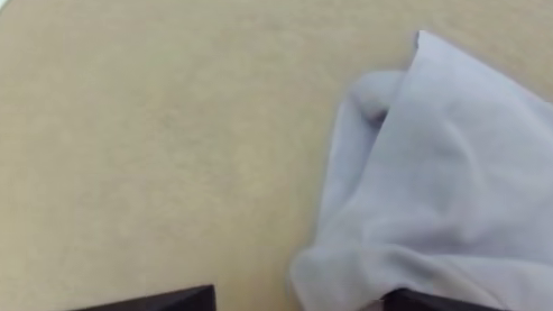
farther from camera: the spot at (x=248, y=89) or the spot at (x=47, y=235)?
the spot at (x=248, y=89)

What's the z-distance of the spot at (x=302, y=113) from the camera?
approx. 0.179 meters

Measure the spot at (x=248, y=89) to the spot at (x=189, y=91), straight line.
approx. 0.028 meters

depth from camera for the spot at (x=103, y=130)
approx. 0.171 meters

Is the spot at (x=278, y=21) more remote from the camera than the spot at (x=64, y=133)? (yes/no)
yes

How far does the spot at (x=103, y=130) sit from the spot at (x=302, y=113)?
approx. 0.094 meters

